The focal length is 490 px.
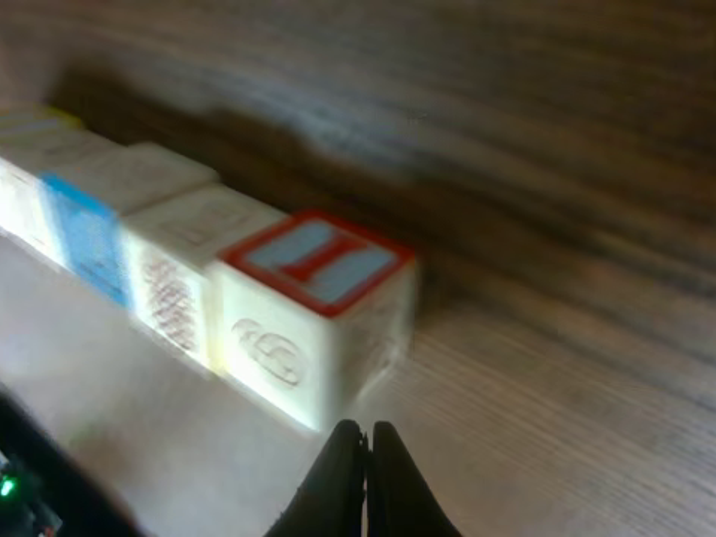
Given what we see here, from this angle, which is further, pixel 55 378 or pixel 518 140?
pixel 55 378

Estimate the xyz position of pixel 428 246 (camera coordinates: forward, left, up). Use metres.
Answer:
(0.098, -0.014, 0.004)

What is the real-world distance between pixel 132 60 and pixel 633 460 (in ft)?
0.499

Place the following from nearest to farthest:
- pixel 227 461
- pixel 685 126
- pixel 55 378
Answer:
pixel 685 126
pixel 227 461
pixel 55 378

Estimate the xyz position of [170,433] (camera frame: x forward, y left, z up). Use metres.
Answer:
(0.226, 0.087, -0.077)

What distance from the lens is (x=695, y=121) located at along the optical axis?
0.211 feet

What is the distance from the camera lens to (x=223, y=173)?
0.417ft

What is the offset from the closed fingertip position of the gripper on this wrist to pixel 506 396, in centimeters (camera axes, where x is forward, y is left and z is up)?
(0.7, -3.1, 0.8)

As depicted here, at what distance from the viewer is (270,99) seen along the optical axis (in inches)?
4.22

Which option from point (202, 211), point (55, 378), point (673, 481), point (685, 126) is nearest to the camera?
point (685, 126)

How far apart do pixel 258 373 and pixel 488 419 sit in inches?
2.03

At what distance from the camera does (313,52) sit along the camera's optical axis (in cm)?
9.6

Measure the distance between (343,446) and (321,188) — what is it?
0.183ft

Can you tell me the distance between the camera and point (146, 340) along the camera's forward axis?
19.8 centimetres

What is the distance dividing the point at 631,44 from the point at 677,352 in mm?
48

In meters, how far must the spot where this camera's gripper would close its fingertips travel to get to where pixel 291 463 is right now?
0.084

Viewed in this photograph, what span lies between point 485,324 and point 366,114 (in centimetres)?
4.8

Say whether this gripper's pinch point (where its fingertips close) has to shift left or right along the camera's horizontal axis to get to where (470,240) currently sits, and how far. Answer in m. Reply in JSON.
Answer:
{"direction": "right", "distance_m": 0.021}

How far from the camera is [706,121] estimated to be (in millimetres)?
64

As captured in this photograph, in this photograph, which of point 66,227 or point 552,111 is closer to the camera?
point 552,111

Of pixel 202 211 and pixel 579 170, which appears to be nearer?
pixel 579 170

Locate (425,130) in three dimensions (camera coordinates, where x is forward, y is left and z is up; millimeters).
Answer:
(88, -12, 25)

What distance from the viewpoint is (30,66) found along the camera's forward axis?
16.5cm

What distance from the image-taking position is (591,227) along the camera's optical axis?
78 mm

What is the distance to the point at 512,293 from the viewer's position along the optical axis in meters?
0.091

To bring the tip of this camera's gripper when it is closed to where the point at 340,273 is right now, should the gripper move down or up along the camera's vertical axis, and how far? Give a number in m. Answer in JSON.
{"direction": "up", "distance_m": 0.034}
